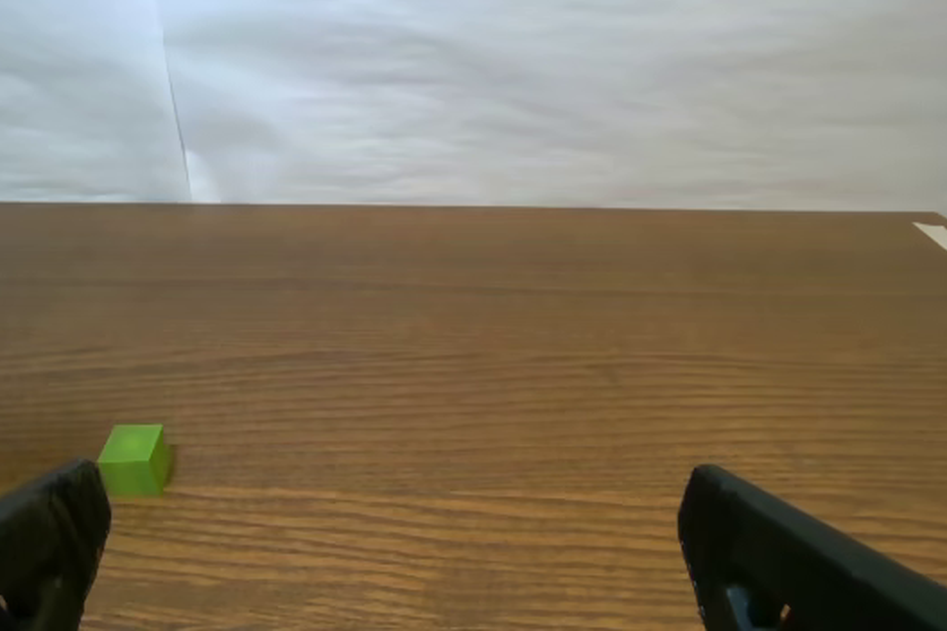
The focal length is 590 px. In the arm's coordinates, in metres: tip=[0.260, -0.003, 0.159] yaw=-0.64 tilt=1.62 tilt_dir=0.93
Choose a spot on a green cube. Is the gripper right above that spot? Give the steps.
Green cube: pixel (135, 459)
Spot straight below the gripper: below the picture
Offset right in the picture ≈ -0.139 m
Offset up in the picture ≈ 0.132 m
Picture right, in the arm's axes = (cos(yaw), sin(yaw)) = (cos(-0.64), sin(-0.64)) = (0.802, -0.597)
Picture up, in the arm's axes = (-sin(yaw), cos(yaw)) = (0.597, 0.802)
Move = offset right × picture right + offset up × picture up = -0.139 × (0.802, -0.597) + 0.132 × (0.597, 0.802) = (-0.033, 0.189) m
Target = tip + move = (0.260, -0.003) + (-0.033, 0.189) = (0.227, 0.186) m
Length of the move = √((-0.033)² + 0.189²) = 0.192 m
Lined up (within 0.02 m)? 0.192 ≥ 0.02, so no
